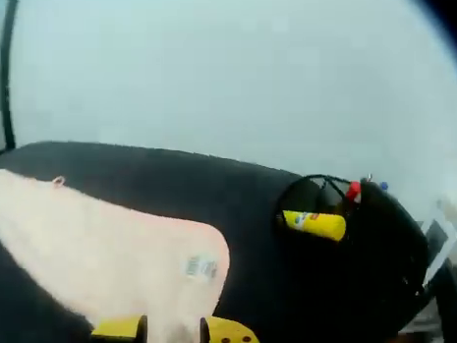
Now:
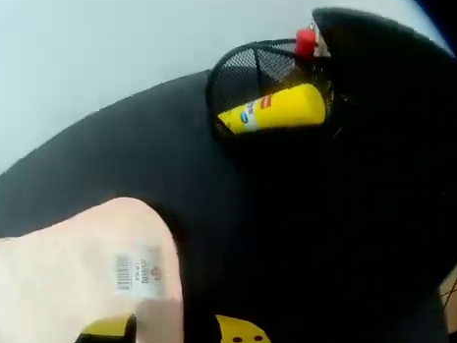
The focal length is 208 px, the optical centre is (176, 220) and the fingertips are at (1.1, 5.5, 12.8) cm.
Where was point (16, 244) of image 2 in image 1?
[96, 204]
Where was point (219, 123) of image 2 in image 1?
[281, 215]
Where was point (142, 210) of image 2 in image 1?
[217, 238]
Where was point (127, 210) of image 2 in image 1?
[207, 234]
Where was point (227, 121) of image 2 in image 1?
[287, 217]
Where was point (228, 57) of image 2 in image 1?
[308, 177]
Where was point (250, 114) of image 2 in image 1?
[301, 219]
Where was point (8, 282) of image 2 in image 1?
[75, 225]
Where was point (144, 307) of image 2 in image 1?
[200, 287]
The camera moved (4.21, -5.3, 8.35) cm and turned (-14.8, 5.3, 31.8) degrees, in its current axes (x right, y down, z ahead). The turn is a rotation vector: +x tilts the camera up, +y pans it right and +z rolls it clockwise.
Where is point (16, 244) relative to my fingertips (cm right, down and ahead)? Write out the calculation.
Same point in image 1: (96, 204)
Lens distortion: too large to triangulate
Estimated depth ≈ 21.4 cm
Right of the camera ≈ -21.4 cm
Down from the camera ≈ 3.1 cm
Offset = (right, down, depth) - fingertips = (-21.4, 3.1, 21.4) - (1.1, 5.5, 12.8) = (-22.5, -2.4, 8.6) cm
Would the fingertips close on that exact spot? no
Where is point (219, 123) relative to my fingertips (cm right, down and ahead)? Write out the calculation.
Same point in image 1: (281, 215)
Lens distortion: too large to triangulate
Estimated depth ≈ 18.6 cm
Right of the camera ≈ 4.2 cm
Down from the camera ≈ -9.6 cm
Offset = (right, down, depth) - fingertips = (4.2, -9.6, 18.6) - (1.1, 5.5, 12.8) = (3.1, -15.1, 5.8) cm
Would the fingertips close on that exact spot? no
